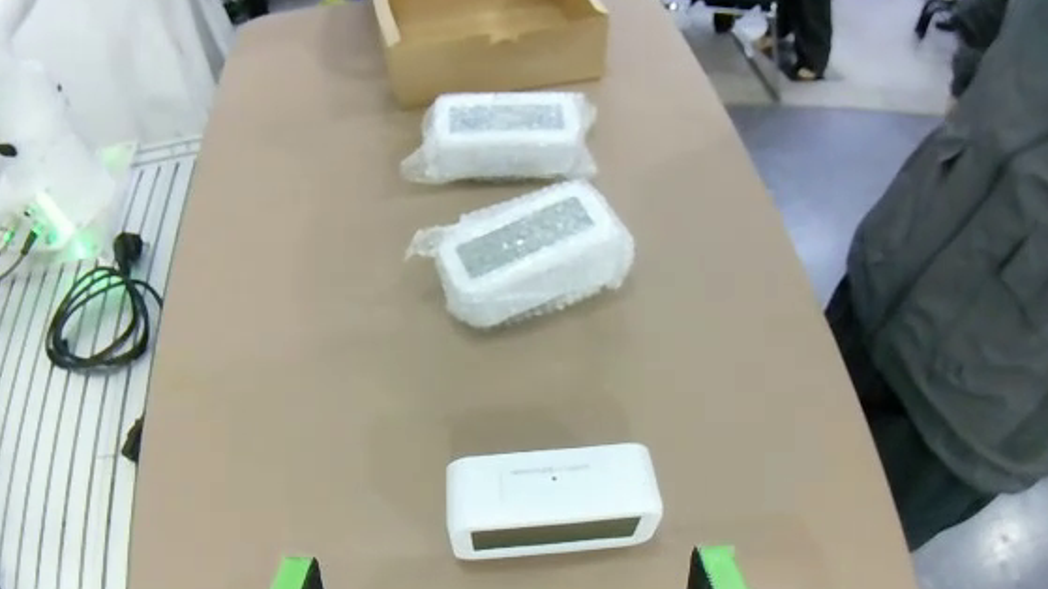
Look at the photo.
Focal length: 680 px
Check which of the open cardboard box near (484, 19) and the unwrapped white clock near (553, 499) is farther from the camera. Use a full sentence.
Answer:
Of the open cardboard box near (484, 19) and the unwrapped white clock near (553, 499), the camera is farther from the open cardboard box.
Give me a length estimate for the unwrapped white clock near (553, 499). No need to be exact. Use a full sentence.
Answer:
Judging from the image, the unwrapped white clock near (553, 499) is about 131 millimetres long.
